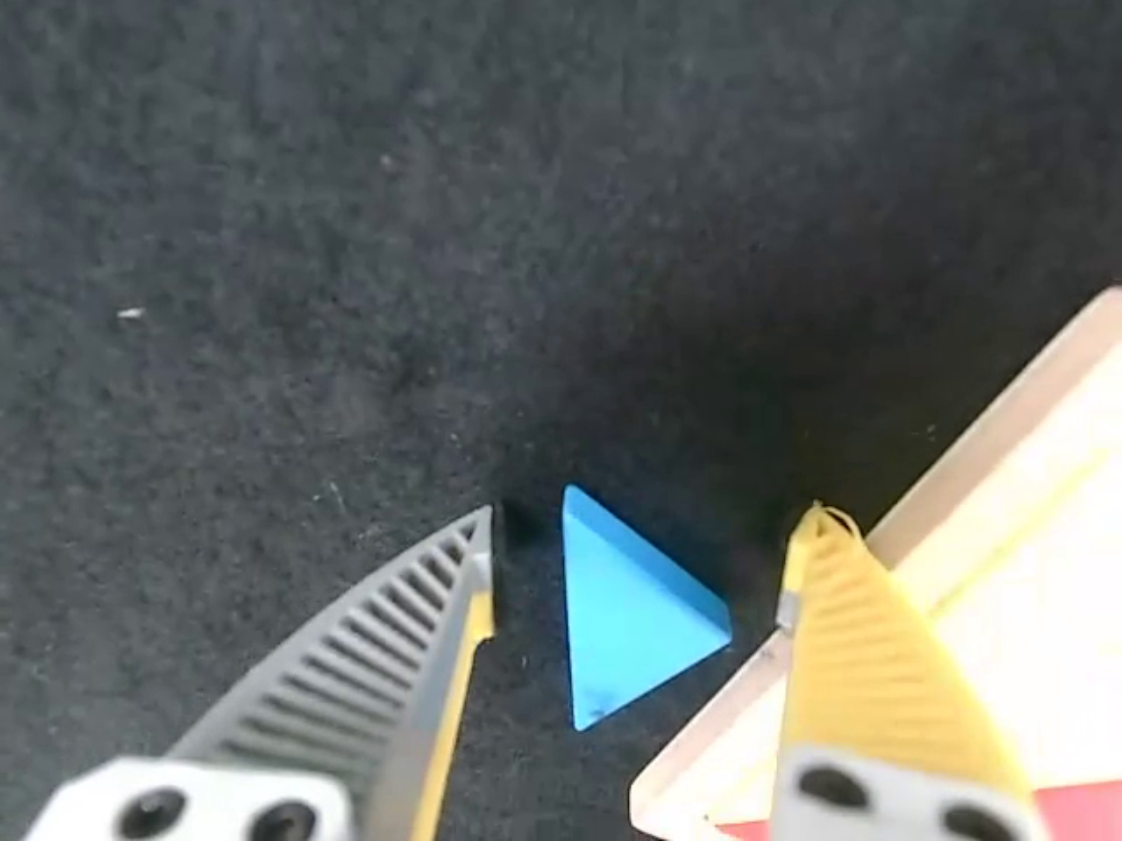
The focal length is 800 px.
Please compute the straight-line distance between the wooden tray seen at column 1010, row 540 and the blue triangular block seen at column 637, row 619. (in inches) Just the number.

1.9

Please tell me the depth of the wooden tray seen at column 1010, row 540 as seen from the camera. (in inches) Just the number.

4.0

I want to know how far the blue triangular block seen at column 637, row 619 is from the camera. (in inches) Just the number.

4.5

